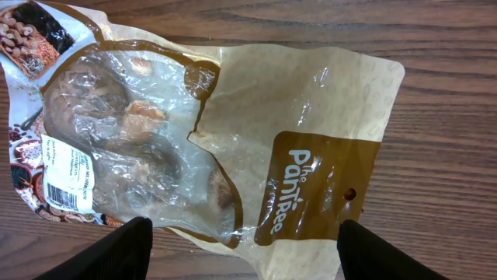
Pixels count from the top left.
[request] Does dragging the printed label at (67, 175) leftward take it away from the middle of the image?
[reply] yes
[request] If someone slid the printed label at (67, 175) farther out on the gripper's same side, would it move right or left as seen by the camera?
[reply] left
